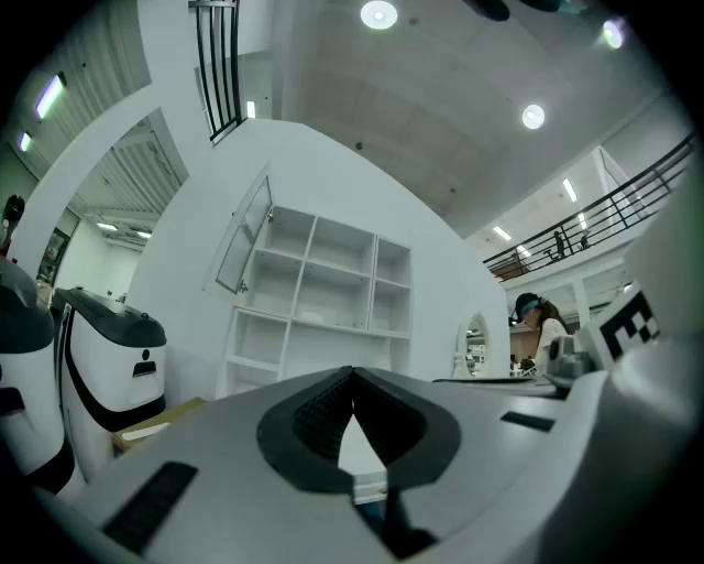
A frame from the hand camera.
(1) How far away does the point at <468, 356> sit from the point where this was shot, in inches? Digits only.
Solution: 51.5
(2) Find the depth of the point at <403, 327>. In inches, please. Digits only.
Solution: 39.7
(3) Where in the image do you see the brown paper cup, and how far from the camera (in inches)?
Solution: Not in view.
